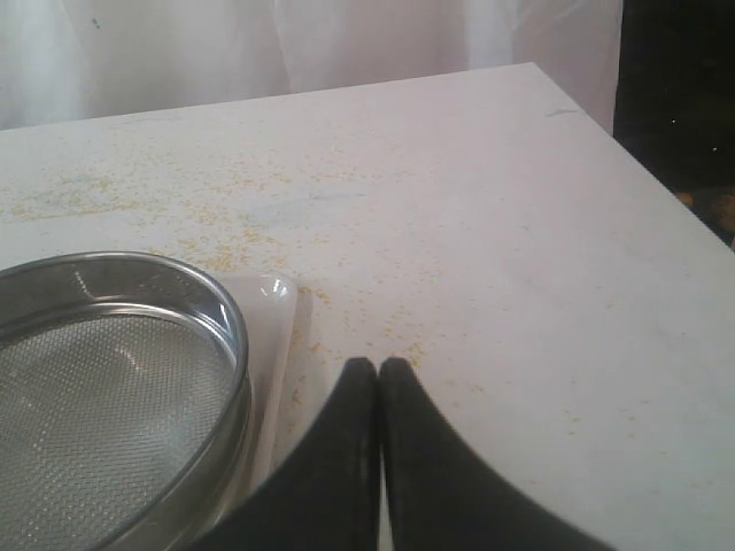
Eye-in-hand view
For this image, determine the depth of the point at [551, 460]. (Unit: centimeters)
Around 27cm
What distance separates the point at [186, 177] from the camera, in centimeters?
Around 55cm
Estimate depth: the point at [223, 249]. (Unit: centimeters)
Around 44cm
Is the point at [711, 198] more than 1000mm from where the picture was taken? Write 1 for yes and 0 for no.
1
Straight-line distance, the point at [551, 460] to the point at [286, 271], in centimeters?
Around 22cm
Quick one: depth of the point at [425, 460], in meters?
Around 0.08m
